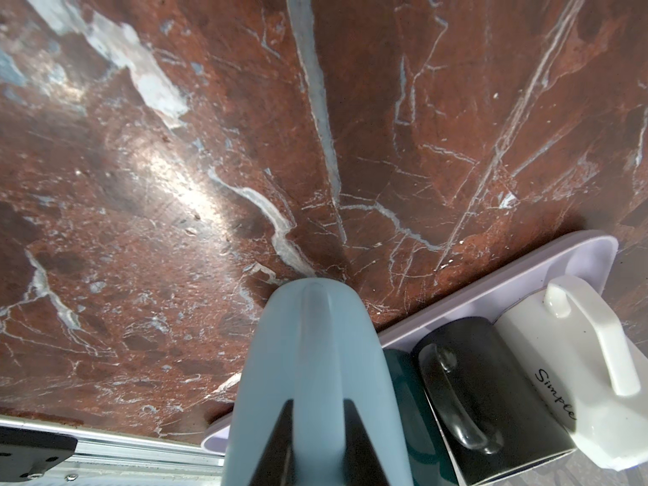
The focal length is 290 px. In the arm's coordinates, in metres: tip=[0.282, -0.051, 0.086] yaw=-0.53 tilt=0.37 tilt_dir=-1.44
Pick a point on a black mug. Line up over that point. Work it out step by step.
Black mug: at (504, 433)
Going straight down, the gripper lands at: (281, 247)
Offset right in the picture ≈ 0.128 m
Offset up in the picture ≈ -0.112 m
Picture right, in the arm's axes = (cos(yaw), sin(yaw)) = (cos(-0.53), sin(-0.53)) = (0.863, -0.506)
Picture up, in the arm's axes = (-sin(yaw), cos(yaw)) = (0.506, 0.863)
Move = offset right × picture right + offset up × picture up = 0.128 × (0.863, -0.506) + (-0.112) × (0.506, 0.863) = (0.054, -0.161) m
Goal = tip + move = (0.282, -0.051) + (0.054, -0.161) = (0.336, -0.212) m
Distance to move = √(0.054² + (-0.161)²) = 0.170 m
Lined up before the move (within 0.02 m)? 0.170 ≥ 0.02, so no
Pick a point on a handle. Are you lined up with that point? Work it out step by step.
Handle: at (565, 287)
Going straight down, the gripper lands at: (281, 247)
Offset right in the picture ≈ 0.193 m
Offset up in the picture ≈ -0.053 m
Picture right, in the arm's axes = (cos(yaw), sin(yaw)) = (cos(-0.53), sin(-0.53)) = (0.863, -0.506)
Picture up, in the arm's axes = (-sin(yaw), cos(yaw)) = (0.506, 0.863)
Move = offset right × picture right + offset up × picture up = 0.193 × (0.863, -0.506) + (-0.053) × (0.506, 0.863) = (0.140, -0.143) m
Goal = tip + move = (0.282, -0.051) + (0.140, -0.143) = (0.422, -0.194) m
Distance to move = √(0.140² + (-0.143)²) = 0.200 m
Lined up (within 0.02 m)? 0.200 ≥ 0.02, so no
